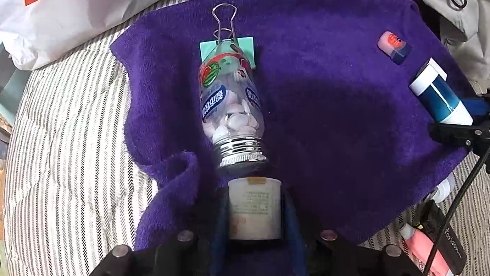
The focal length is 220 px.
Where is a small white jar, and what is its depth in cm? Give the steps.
Position in the image: (255, 209)
Edge pixels: (255, 176), (255, 241)
Apparent size = 241 - 176 = 65 px
Real size ≈ 3.1 cm
Distance = focal length * real size / apparent size = 220 * 3.1 / 65 = 10.5 cm
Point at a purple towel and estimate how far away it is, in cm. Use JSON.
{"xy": [330, 113], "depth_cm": 15.8}
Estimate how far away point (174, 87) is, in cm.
13.7
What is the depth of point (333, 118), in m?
0.156
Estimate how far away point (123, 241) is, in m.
0.114
